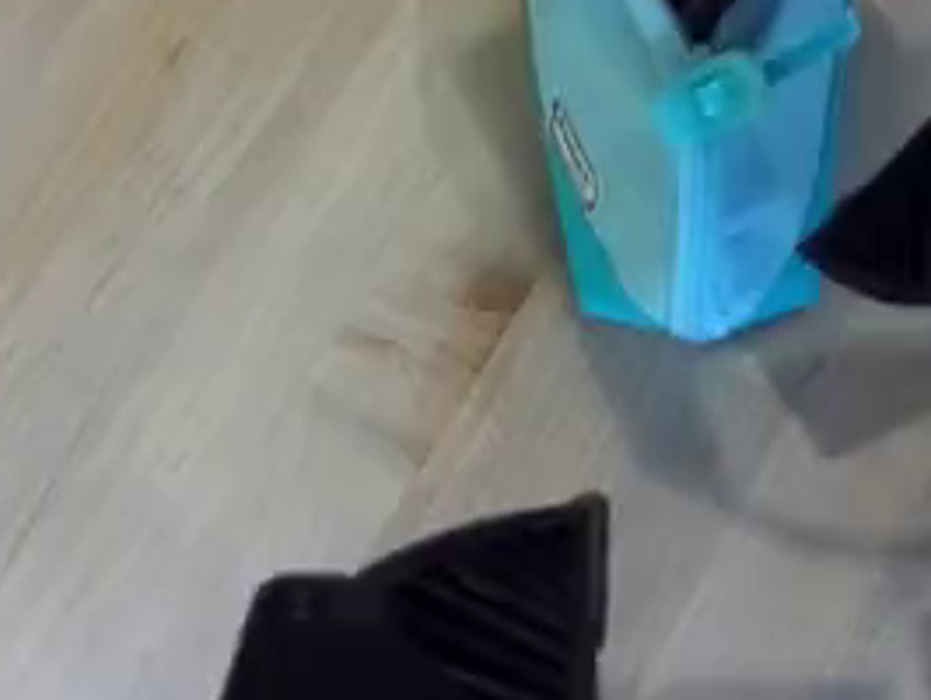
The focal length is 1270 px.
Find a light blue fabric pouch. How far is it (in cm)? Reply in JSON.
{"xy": [687, 131], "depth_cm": 32.0}
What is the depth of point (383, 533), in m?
0.389
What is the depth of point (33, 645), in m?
0.380
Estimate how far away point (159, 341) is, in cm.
40.4
